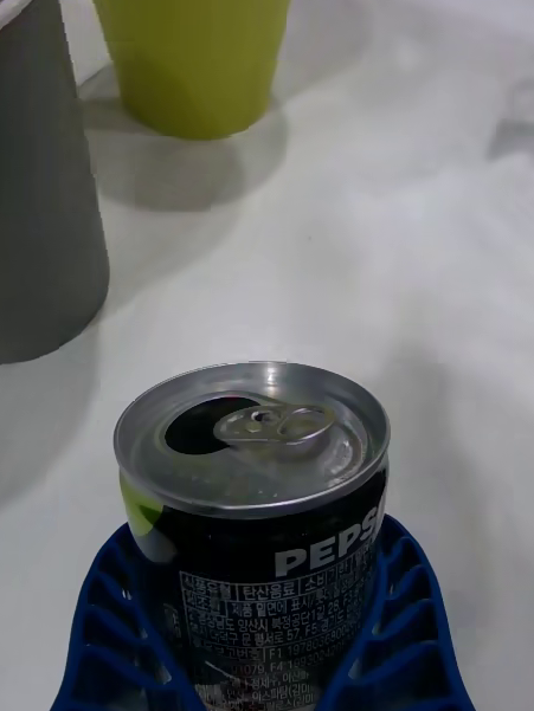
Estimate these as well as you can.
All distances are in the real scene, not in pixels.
- spatial distance the point at x=100, y=275 to the point at x=462, y=95: 46.4 cm
- farther from lens, the point at x=500, y=63 or the point at x=123, y=103: the point at x=500, y=63
- viewer distance to the point at x=2, y=316: 29.0 cm
